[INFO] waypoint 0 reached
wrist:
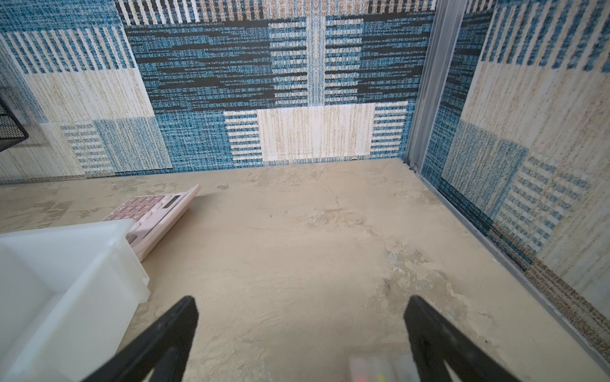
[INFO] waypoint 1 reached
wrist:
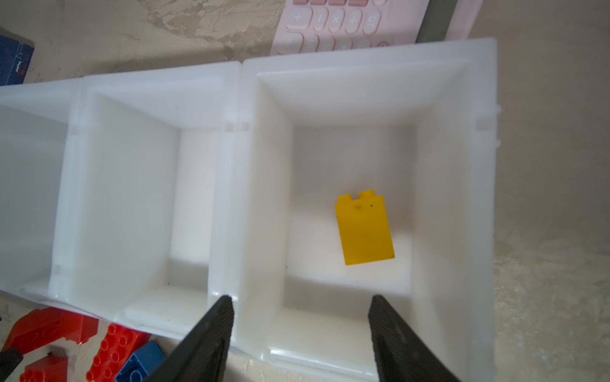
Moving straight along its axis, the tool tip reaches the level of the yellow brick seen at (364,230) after 5.2cm.
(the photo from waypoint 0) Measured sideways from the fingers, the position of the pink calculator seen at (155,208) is 21.3cm left.
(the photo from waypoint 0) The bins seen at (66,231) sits 24.7cm from the gripper's fingertips.
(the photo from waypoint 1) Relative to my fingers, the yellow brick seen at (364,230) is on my right.
